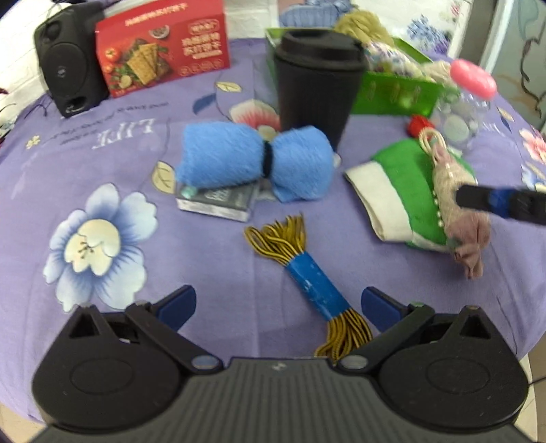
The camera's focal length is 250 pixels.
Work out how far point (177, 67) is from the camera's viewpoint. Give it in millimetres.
348 mm
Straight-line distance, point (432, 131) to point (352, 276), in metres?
0.202 m
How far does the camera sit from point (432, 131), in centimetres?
24.2 cm
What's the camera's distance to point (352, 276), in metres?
0.179 m
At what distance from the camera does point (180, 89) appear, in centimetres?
33.8 cm
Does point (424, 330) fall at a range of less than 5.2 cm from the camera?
No
